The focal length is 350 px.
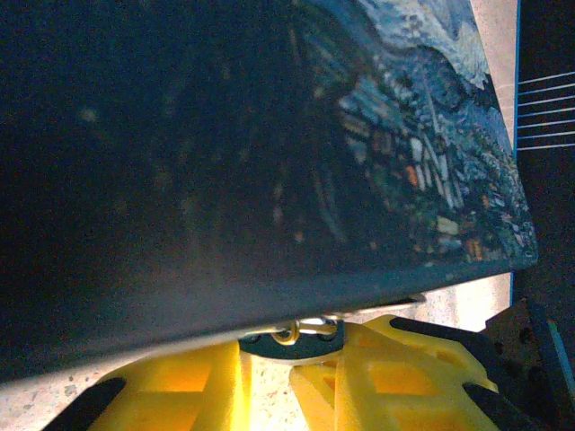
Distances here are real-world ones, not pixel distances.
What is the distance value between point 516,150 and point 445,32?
0.590 m

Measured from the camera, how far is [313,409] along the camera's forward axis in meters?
0.124

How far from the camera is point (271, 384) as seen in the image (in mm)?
170

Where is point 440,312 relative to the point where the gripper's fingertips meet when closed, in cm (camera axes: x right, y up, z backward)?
(14.4, -5.8, -23.6)

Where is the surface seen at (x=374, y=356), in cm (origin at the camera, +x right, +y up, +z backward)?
(1.8, -2.9, -7.2)

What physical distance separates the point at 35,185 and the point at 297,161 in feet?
0.107

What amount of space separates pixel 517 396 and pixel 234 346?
0.364ft

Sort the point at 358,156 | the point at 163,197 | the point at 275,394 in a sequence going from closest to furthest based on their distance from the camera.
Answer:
the point at 163,197 < the point at 358,156 < the point at 275,394

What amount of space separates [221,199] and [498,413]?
0.054m

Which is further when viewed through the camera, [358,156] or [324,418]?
[324,418]

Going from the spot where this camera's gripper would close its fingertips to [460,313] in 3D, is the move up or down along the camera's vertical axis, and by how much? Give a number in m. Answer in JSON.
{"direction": "down", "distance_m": 0.071}

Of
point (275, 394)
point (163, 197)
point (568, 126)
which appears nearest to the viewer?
point (163, 197)

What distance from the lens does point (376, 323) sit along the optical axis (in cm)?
13.7

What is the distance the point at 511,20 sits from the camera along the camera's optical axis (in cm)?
50.1

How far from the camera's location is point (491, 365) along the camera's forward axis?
12.8 centimetres

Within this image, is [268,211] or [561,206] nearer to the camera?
[268,211]

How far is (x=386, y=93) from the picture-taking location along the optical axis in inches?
2.74

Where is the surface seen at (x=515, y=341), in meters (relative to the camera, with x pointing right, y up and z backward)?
(0.093, -0.052, -0.141)

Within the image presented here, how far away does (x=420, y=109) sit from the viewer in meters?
0.078

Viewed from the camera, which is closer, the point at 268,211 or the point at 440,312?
the point at 268,211

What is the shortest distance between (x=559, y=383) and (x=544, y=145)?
22.36 inches

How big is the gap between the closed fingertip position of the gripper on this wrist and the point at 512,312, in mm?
110

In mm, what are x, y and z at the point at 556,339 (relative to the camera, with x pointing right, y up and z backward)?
(109, -50, -140)

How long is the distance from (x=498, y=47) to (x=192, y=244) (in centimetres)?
54.8

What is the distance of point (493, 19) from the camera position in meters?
0.435

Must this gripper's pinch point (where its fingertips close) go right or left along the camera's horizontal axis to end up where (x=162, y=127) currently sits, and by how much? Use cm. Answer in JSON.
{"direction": "left", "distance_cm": 1.6}

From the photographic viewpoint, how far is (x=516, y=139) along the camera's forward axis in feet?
1.867
